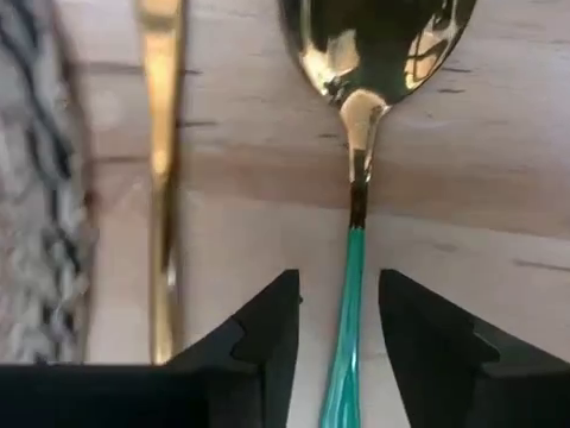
Measured from the camera, the point at (188, 218) is 11.1 cm away.
In this image, the depth of the gold spoon at pixel (377, 49) is roughly 8.8 cm.
The camera is separated from the point at (349, 99) by 9.3 cm.
The z-distance from the camera to the point at (400, 70) is 8.9 cm.
The estimated depth of the point at (362, 293) from the camera is 11.4 cm.
In this image, the depth of the point at (556, 137) is roughly 9.3 cm.
The range from the camera to the point at (506, 27) is 8.6 cm.
